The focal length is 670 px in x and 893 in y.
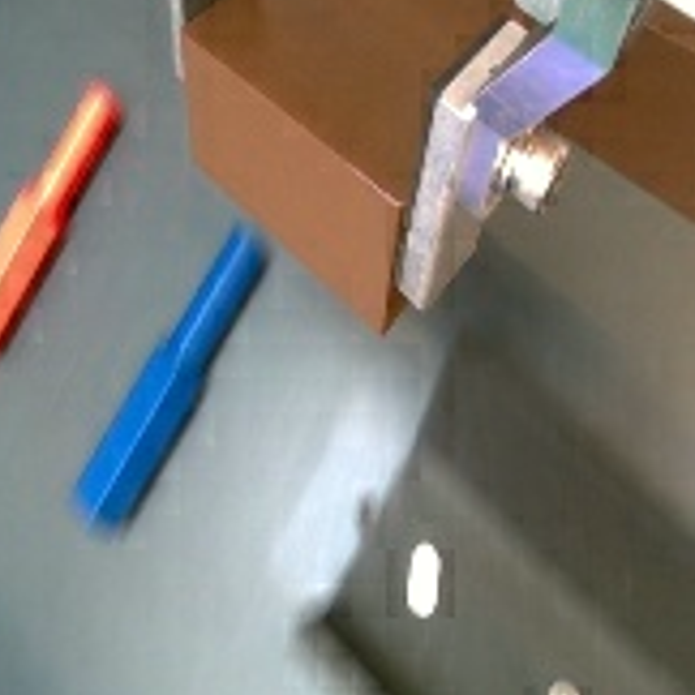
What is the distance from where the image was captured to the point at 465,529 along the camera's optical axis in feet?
0.769

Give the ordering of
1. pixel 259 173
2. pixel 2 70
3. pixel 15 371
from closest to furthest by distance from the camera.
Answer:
1. pixel 259 173
2. pixel 15 371
3. pixel 2 70

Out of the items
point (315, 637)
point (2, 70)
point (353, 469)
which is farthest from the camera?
point (2, 70)

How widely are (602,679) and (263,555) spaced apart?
11.4cm

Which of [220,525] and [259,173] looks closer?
[259,173]

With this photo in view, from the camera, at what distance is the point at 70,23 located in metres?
0.303

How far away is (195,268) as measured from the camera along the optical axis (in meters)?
0.273

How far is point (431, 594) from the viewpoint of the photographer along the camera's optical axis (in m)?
0.229

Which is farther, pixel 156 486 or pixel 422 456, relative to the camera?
pixel 156 486

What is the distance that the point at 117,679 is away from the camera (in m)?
0.253

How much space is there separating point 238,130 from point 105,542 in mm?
160

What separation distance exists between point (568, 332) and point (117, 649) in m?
0.188

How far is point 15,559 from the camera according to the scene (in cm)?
26.8

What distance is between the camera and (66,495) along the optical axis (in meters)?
0.268

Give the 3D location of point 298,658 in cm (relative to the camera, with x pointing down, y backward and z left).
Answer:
(8.2, -24.4, 1.8)

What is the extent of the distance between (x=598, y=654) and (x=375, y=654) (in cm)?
6.9

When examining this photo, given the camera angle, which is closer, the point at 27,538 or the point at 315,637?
the point at 315,637

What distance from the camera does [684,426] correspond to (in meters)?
0.234

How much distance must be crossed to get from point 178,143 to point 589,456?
0.609 ft

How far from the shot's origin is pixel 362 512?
0.811 feet

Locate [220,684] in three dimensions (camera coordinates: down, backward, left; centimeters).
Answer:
(9.2, -24.7, 4.6)

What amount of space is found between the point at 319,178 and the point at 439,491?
0.119 meters

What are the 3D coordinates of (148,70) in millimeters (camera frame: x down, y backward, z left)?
(-94, -291, 90)
